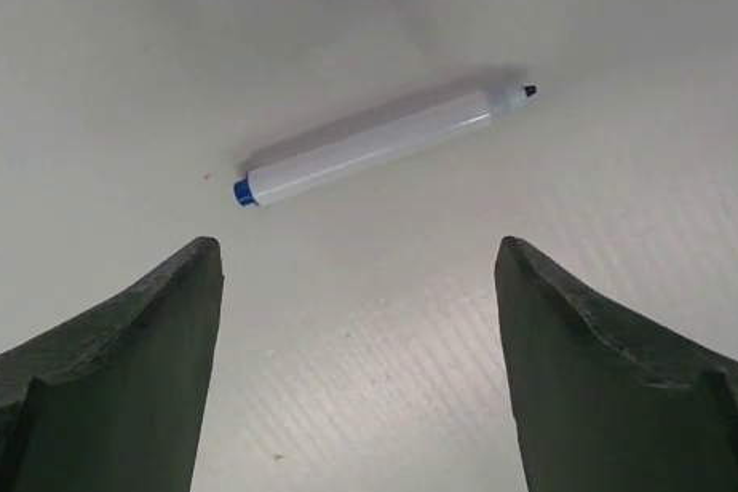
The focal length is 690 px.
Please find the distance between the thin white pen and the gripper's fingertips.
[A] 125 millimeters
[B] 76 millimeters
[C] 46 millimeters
C
